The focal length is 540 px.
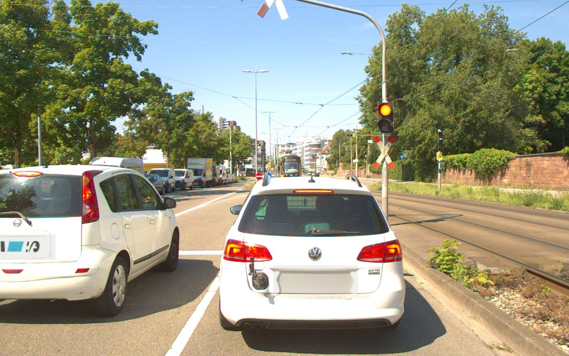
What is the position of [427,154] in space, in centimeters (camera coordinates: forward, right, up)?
(5184, 1389, 219)

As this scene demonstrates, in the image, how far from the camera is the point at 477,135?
5077cm

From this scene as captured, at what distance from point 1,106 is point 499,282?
2130 cm

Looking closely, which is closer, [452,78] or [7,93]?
[7,93]

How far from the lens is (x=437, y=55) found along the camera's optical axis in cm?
5295

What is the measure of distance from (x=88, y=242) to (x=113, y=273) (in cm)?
41

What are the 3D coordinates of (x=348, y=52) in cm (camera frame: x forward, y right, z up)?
(2072, 248, 464)

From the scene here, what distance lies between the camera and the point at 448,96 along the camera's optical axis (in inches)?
2051

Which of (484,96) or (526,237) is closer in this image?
(526,237)

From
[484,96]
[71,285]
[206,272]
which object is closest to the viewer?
[71,285]

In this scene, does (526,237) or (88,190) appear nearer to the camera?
(88,190)

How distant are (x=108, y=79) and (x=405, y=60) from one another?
31.6 m

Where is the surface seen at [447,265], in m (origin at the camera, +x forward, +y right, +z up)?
(7.56, 2.31, -1.18)

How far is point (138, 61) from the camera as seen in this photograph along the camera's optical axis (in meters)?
35.8

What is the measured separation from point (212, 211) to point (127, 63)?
53.2 feet

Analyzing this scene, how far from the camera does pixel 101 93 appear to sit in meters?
30.9

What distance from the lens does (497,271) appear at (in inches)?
298

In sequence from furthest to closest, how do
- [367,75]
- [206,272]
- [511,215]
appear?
[367,75], [511,215], [206,272]

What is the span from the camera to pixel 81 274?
5.30m

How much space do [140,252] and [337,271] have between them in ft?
9.47

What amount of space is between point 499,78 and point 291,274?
181ft

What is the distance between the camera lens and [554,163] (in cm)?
2953

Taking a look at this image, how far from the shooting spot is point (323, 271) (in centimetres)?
443
